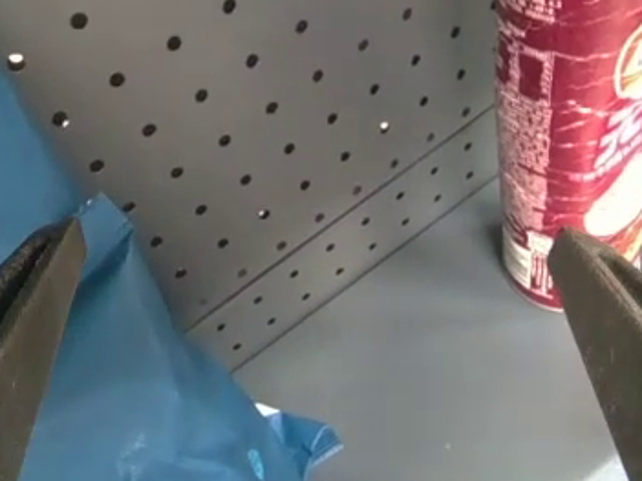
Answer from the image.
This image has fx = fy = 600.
Could you check which is nearer to the camera, pixel x=443, y=143 or pixel x=81, y=30?
pixel x=81, y=30

When you look at this picture and think about how far things are from the camera, which would you say is nearer, pixel x=385, y=245 or pixel x=377, y=97?
pixel x=377, y=97

Can you tell me which is farther away, pixel x=341, y=233 or pixel x=277, y=99?
pixel x=341, y=233

What is the direct line distance between pixel x=304, y=213 and pixel x=443, y=143?
approx. 4 inches

Quick one: depth of pixel x=304, y=213?
approx. 12 inches

What is the distance between pixel x=377, y=97 and pixel x=385, y=245, measured point to point?
approx. 4 inches

Distance from pixel x=277, y=99 to pixel x=341, y=233?
approx. 4 inches

